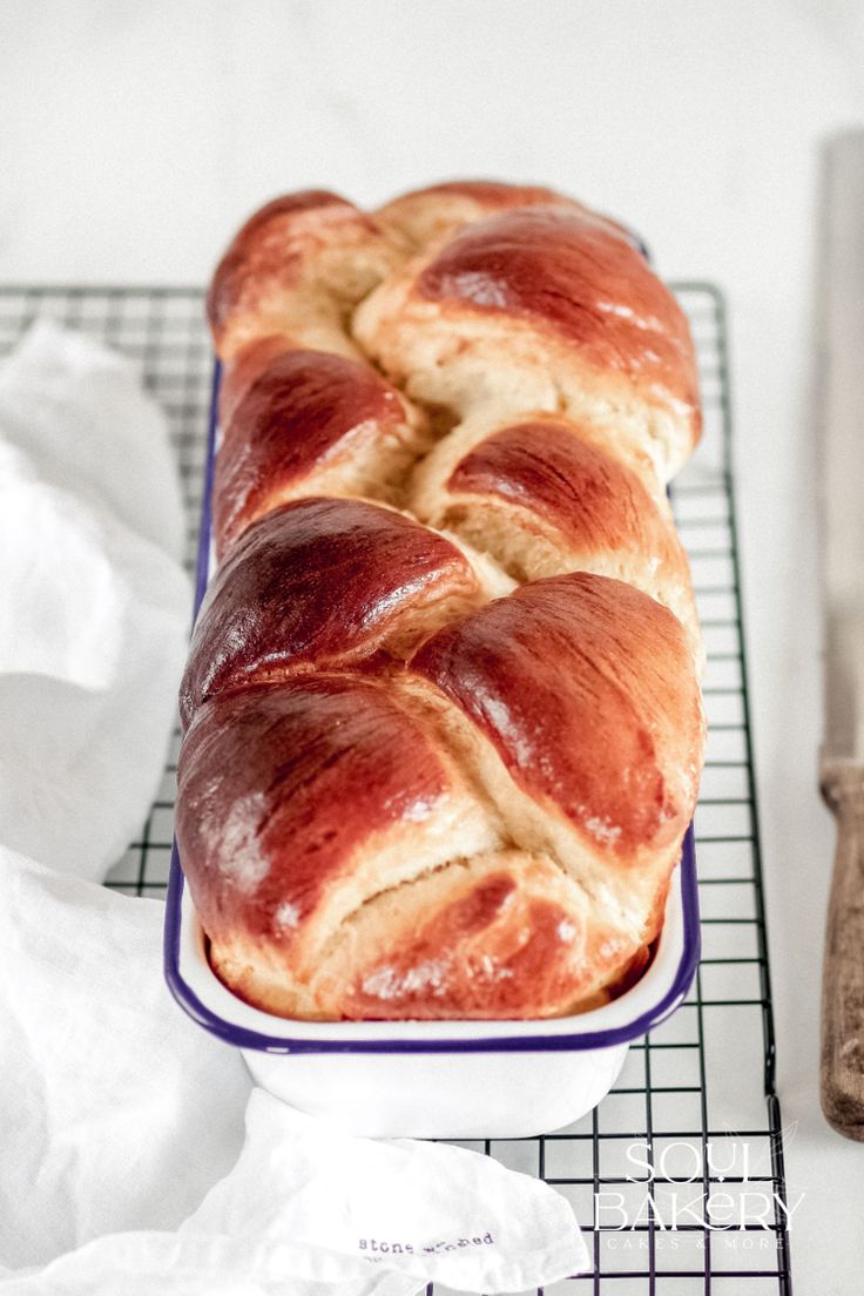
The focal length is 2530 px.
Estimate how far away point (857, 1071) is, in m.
0.656
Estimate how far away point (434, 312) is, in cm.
73.5
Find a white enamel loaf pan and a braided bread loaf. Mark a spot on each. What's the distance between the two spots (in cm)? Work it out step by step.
White enamel loaf pan: at (434, 1054), depth ≈ 59.5 cm
Braided bread loaf: at (443, 611), depth ≈ 64.4 cm
Gap in the image plane ≈ 10.5 cm
Depth gap = 64.4 - 59.5 = 4.9 cm
Straight-line distance = √(gap in the image plane² + depth gap²) = √(10.5² + 4.9²) = 11.6 cm
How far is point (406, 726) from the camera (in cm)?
61.1
